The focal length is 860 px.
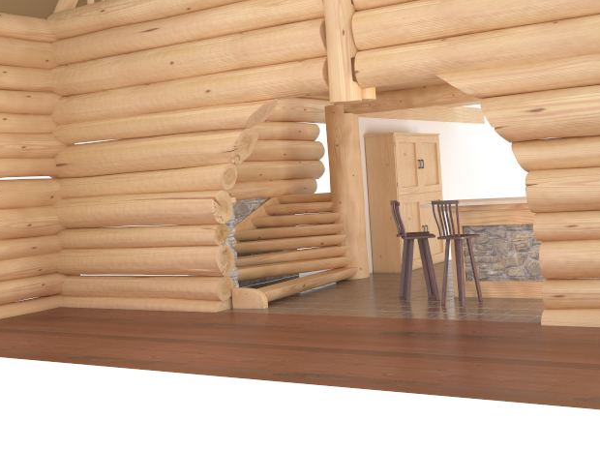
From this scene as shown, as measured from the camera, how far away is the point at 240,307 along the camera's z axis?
11.8 m

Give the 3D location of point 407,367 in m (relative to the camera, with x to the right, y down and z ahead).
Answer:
(0.94, 1.24, 7.50)

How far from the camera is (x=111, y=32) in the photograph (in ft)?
40.9

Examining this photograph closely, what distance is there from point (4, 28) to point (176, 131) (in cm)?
302

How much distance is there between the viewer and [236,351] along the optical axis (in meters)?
8.76

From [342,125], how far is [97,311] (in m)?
4.90

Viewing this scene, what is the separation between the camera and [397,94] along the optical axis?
13.5 meters

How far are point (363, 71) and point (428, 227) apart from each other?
610 cm

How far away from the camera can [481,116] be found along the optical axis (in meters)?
19.3

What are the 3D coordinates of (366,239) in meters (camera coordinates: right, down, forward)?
(1.15, 0.25, 14.88)

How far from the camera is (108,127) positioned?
12.6m

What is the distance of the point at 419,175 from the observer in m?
15.3

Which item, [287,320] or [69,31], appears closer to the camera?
[287,320]

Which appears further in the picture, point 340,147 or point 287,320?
point 340,147

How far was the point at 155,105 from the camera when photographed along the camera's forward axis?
472 inches

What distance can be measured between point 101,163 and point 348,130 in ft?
13.3

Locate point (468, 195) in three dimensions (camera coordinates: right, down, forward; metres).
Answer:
(3.69, -0.63, 18.61)

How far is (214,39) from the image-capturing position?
448 inches

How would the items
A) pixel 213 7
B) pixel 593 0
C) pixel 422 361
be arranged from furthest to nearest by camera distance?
1. pixel 213 7
2. pixel 593 0
3. pixel 422 361

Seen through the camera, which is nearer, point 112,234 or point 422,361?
point 422,361

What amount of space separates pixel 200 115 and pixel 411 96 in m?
3.65

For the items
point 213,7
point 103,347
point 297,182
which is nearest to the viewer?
point 103,347

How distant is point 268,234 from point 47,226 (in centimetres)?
341
